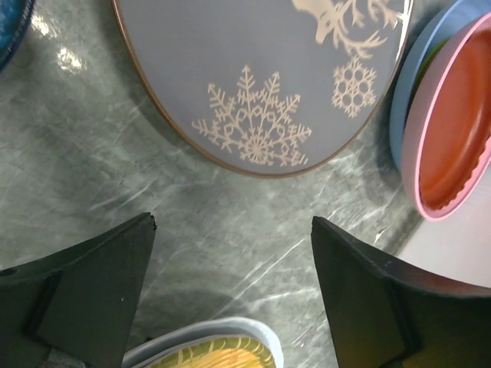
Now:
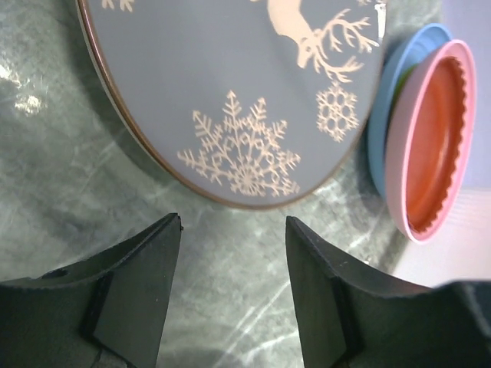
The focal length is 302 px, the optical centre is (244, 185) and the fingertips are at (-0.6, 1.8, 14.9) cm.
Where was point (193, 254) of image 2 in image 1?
[209, 208]
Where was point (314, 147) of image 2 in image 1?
[327, 122]
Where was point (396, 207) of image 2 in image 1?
[410, 184]
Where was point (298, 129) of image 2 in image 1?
[311, 104]
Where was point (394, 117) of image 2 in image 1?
[417, 93]
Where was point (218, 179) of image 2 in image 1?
[228, 147]
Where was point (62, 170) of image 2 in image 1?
[98, 125]
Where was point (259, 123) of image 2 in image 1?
[272, 97]
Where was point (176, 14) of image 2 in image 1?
out of view
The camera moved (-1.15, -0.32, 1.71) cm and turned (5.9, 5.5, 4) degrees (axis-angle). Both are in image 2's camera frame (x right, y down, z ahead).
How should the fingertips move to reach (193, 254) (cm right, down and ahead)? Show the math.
In image 1: (209, 208)
Lens distortion: small
Corrected for the turn = (209, 208) rotated by (-5.9, -5.5, -4) degrees = (181, 244)
Shift in x = 181 − 193 = -12 px
Pixels from centre = 181 − 244 = -63 px
Depth = (focal length × move right − pixels from centre × move ahead) ÷ shift = (302 × (-1.15) − (-63) × 1.71) ÷ (-12) = (-347.3 − (-107.73)) ÷ (-12) = -239.57 ÷ (-12) = 20.0 cm
Right of the camera = (x − centre x) × depth ÷ focal length = (193 − 244) × 20.0 ÷ 302 = -3.4 cm
Down from the camera = (y − centre y) × depth ÷ focal length = (254 − 185) × 20.0 ÷ 302 = 4.6 cm
Offset = (right, down, depth) − fingertips = (-3.4, 4.6, 20.0) − (-0.6, 1.8, 14.9) = (-2.8, 2.8, 5.1) cm
Between the fingers? no
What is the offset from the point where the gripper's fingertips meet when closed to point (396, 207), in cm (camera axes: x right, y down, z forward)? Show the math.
In image 1: (410, 184)
Lens distortion: small
Corrected for the turn = (410, 184) rotated by (-5.9, -5.5, -4) degrees = (375, 204)
Shift in x = 375 − 396 = -21 px
Pixels from centre = 375 − 244 = 131 px
Depth = (focal length × move right − pixels from centre × move ahead) ÷ shift = (302 × (-1.15) − 131 × 1.71) ÷ (-21) = (-347.3 − 224.01) ÷ (-21) = -571.31 ÷ (-21) = 27.2 cm
Right of the camera = (x − centre x) × depth ÷ focal length = (396 − 244) × 27.2 ÷ 302 = 13.7 cm
Down from the camera = (y − centre y) × depth ÷ focal length = (207 − 185) × 27.2 ÷ 302 = 2.0 cm
Offset = (right, down, depth) − fingertips = (13.7, 2.0, 27.2) − (-0.6, 1.8, 14.9) = (14.3, 0.2, 12.3) cm
Between the fingers? no
